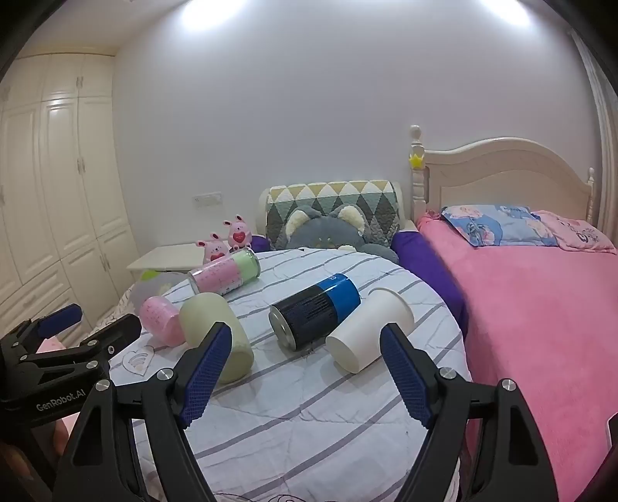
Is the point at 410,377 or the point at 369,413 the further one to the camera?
the point at 369,413

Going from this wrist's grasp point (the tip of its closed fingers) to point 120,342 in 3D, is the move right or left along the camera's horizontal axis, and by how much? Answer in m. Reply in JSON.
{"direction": "left", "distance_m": 0.114}

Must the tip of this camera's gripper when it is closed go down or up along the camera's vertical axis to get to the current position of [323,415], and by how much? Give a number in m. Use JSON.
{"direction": "down", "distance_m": 0.110}

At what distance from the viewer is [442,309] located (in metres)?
0.32

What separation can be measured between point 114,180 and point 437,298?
2.29 m

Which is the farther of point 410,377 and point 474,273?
point 474,273

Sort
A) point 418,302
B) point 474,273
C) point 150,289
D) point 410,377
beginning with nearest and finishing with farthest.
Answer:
point 410,377
point 418,302
point 474,273
point 150,289

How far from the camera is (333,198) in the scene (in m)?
1.13

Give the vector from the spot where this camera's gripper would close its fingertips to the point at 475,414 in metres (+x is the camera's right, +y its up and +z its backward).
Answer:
(0.061, -0.018, 0.073)

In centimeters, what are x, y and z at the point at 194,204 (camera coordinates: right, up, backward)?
(-75.3, 41.4, -148.0)

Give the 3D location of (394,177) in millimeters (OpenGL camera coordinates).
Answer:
(485, 468, -1158)

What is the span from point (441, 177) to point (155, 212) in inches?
77.45

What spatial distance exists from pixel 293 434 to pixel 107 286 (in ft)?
6.73

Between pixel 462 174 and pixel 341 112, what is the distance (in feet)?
2.41

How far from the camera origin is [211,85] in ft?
3.54

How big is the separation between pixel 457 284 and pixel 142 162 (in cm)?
207.7

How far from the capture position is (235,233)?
3.421 ft

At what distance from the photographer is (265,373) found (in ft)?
0.85

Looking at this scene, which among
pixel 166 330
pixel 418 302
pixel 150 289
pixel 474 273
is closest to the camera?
pixel 166 330

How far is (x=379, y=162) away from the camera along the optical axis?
1138 millimetres

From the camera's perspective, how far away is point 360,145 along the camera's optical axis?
3.669 ft

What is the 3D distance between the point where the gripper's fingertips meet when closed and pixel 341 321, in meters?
0.18

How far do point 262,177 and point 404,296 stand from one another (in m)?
1.18

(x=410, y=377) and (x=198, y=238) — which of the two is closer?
(x=410, y=377)

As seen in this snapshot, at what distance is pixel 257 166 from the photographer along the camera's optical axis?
128.6 cm

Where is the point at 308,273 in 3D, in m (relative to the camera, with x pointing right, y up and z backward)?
(0.008, -0.018, -0.479)

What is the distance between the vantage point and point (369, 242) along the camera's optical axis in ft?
3.51
